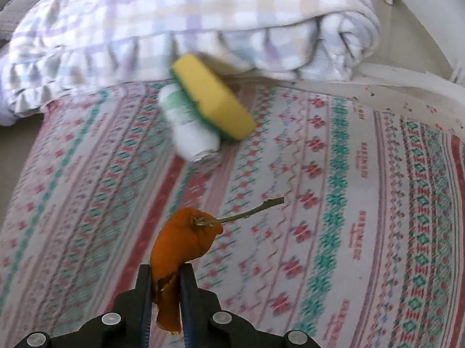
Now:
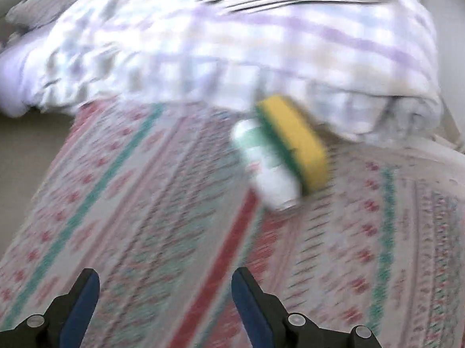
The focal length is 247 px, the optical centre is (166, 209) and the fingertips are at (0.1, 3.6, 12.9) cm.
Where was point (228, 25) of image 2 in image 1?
[135, 4]
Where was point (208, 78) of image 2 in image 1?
[127, 57]
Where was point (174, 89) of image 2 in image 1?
[107, 74]
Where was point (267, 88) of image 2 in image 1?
[181, 51]
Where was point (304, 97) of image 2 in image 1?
[216, 49]
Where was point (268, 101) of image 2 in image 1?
[178, 63]
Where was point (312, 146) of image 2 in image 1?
[219, 95]
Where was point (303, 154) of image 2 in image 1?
[204, 105]
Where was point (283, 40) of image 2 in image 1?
[185, 1]
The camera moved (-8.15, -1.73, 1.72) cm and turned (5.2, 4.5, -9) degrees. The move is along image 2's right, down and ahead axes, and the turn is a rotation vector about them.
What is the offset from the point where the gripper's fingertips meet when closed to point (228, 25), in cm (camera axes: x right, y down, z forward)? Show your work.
Same point in image 1: (135, 4)
Lens distortion: too large to triangulate
Depth by eye ≈ 20.3 cm
Right of the camera ≈ 6.5 cm
Down from the camera ≈ -19.7 cm
Offset = (right, down, depth) - fingertips = (6.5, -19.7, 20.3) - (0.1, 3.6, 12.9) = (6.4, -23.3, 7.4) cm
Is that point where the fingertips would close? no
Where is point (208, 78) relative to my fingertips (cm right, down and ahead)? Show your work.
Same point in image 1: (127, 57)
Lens distortion: too large to triangulate
Depth by eye ≈ 23.5 cm
Right of the camera ≈ 4.4 cm
Down from the camera ≈ -14.1 cm
Offset = (right, down, depth) - fingertips = (4.4, -14.1, 23.5) - (0.1, 3.6, 12.9) = (4.3, -17.7, 10.6) cm
Is that point where the fingertips would close? no
